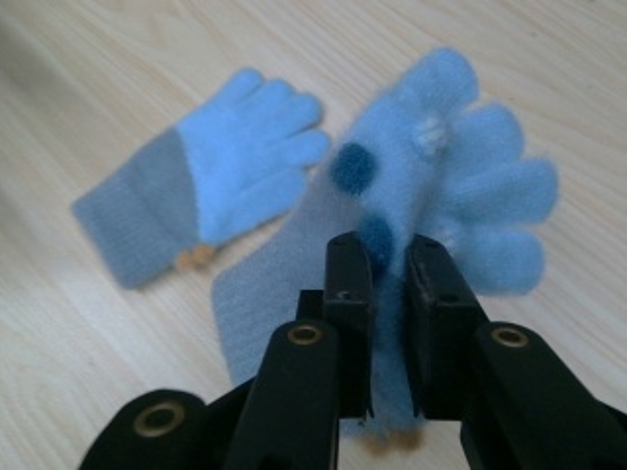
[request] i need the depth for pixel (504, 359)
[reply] approximately 6 cm
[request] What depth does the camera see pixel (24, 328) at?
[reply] approximately 22 cm
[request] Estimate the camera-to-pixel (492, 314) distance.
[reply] approximately 20 cm
